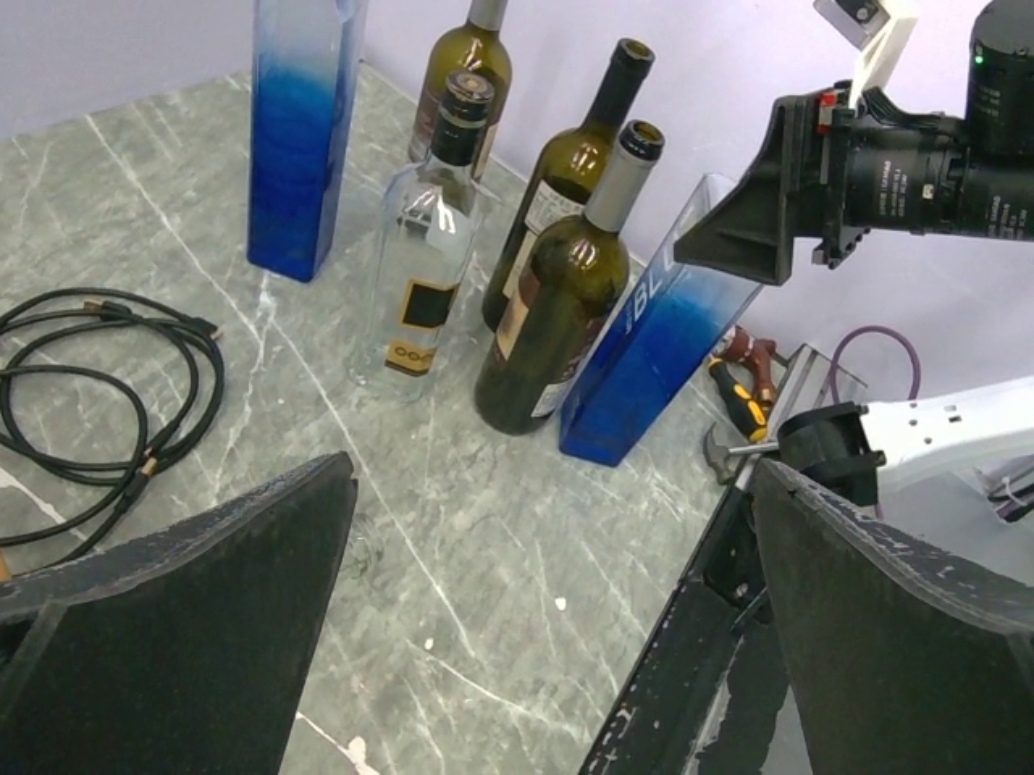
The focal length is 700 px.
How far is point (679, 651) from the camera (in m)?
0.55
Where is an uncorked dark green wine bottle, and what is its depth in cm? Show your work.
Position in the image: (574, 275)
Endpoints: (531, 255), (617, 298)
Size in the image = sqrt((617 - 531)^2 + (298 - 255)^2) = 96 px
Real size: about 6.9 cm
Distance = focal length * real size / size in the image = 700 * 6.9 / 96 = 50.3 cm
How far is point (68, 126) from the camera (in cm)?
64.2
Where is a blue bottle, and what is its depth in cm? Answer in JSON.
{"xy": [307, 31], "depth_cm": 46.2}
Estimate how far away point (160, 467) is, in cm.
48.3
